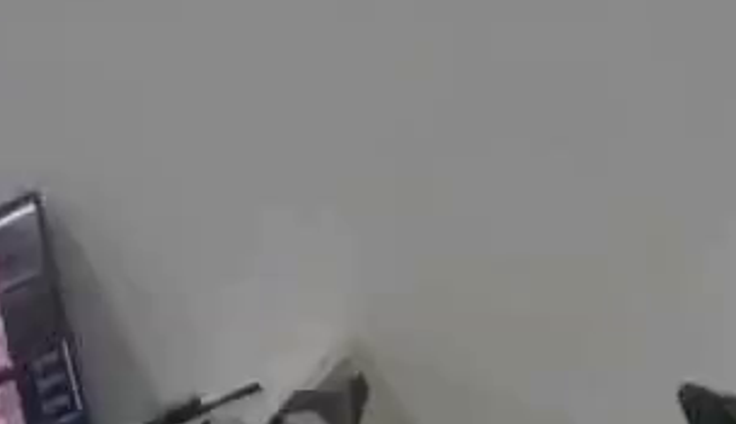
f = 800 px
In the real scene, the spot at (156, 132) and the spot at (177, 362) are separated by 23 cm, point to point.
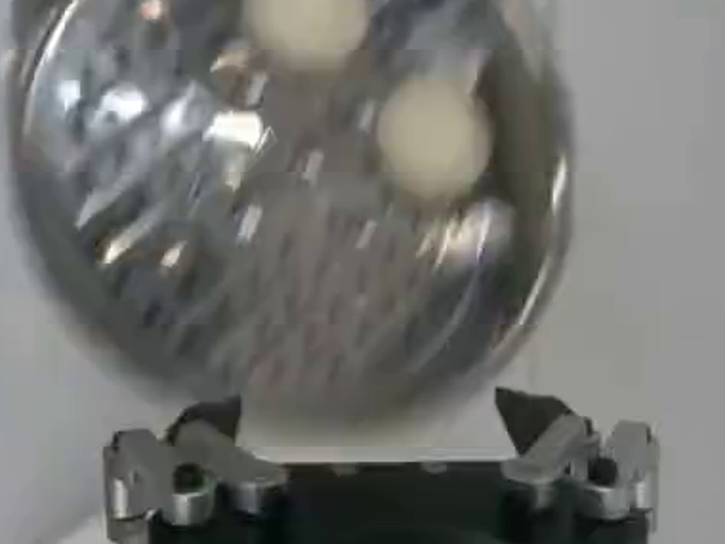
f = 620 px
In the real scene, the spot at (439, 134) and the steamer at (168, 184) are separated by 15 cm, point to point.
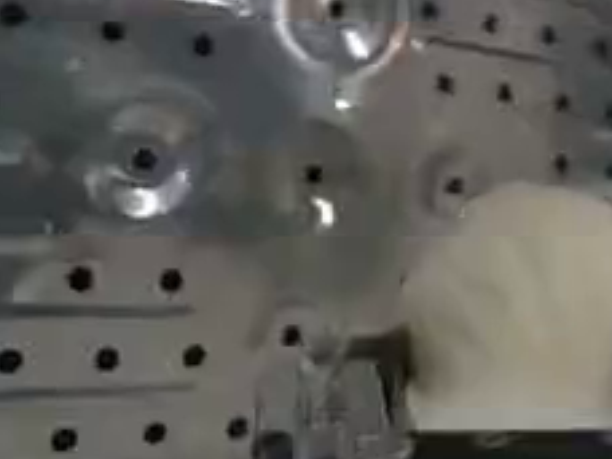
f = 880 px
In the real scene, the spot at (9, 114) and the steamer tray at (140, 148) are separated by 3 cm, point to point.
